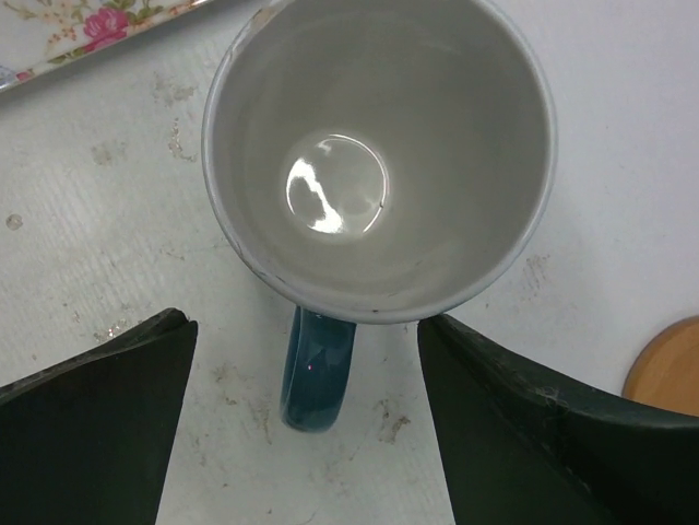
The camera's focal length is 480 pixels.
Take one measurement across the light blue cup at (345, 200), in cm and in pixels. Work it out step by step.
Physical span ≈ 7.9 cm
Opposite edges: (228, 240), (555, 131)
Apparent span = √((555 - 228)² + (240 - 131)²) = 345 px
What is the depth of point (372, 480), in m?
0.22
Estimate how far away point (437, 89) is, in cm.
13.4
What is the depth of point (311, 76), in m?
0.14
